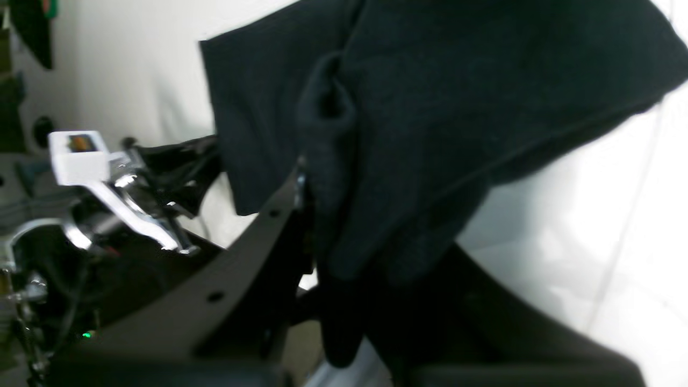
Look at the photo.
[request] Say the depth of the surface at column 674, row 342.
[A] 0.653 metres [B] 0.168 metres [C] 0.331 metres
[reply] B
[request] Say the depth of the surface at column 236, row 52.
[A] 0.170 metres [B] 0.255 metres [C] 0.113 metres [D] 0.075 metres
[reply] B
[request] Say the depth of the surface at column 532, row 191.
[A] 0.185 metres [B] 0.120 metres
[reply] A
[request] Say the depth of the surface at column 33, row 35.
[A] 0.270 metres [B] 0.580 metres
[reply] B
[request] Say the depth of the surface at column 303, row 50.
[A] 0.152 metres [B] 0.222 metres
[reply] B
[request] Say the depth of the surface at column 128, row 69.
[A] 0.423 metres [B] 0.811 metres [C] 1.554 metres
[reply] A
